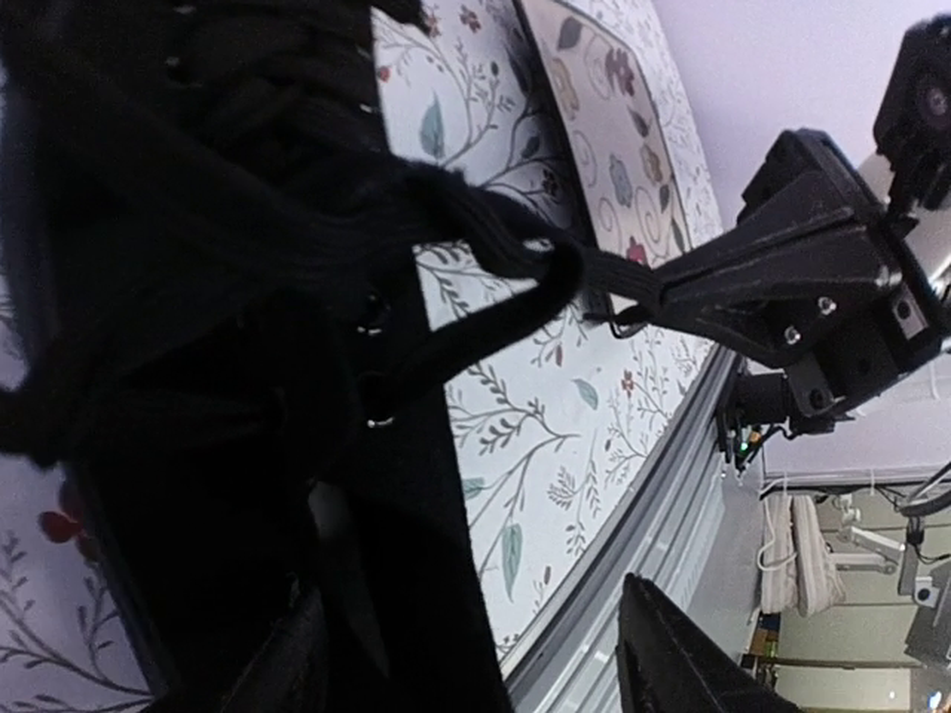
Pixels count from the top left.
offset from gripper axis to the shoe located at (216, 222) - 45 mm left; 73 mm up
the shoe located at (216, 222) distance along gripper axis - 19 mm
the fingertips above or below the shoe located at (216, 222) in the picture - below
